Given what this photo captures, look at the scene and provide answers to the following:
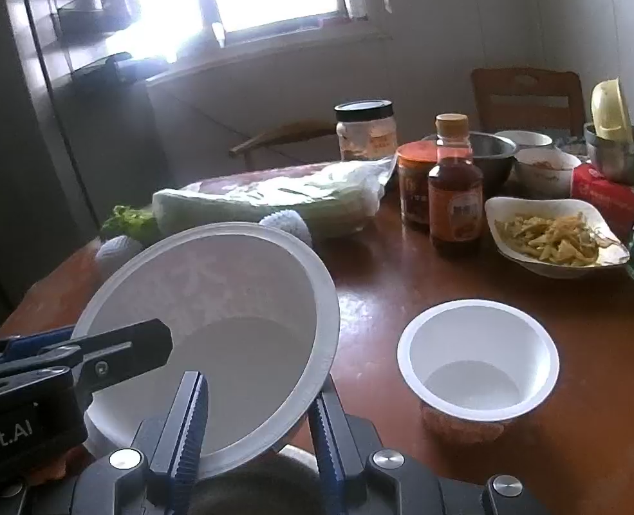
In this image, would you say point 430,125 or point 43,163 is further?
point 430,125

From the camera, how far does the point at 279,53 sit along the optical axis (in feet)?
4.242

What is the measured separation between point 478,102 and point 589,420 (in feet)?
3.761

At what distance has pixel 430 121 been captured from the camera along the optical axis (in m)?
1.373

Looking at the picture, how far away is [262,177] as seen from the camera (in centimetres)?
80.0

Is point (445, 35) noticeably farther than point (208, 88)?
No

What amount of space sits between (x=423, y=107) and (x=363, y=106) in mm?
875

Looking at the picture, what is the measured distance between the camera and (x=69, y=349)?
9.8cm

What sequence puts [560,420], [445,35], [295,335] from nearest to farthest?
1. [295,335]
2. [560,420]
3. [445,35]

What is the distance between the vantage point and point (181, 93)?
135.1cm

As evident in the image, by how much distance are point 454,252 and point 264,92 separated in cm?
115.4

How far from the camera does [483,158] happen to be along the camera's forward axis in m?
0.532

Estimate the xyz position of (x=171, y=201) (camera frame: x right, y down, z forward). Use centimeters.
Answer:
(-18.9, -7.5, 49.4)

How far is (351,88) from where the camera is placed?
1.344m

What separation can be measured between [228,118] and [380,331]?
1265 millimetres

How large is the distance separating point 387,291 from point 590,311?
212mm

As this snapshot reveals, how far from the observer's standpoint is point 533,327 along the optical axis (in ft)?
0.802

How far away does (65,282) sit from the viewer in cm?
52.3

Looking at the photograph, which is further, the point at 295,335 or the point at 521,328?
the point at 521,328

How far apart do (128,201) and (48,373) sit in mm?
1235

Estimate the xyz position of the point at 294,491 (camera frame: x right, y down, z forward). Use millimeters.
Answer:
(-9, 132, 197)

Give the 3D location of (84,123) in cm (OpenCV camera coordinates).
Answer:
(-64.2, -39.3, 94.2)

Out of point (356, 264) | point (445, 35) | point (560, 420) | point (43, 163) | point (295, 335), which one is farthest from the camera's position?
point (445, 35)
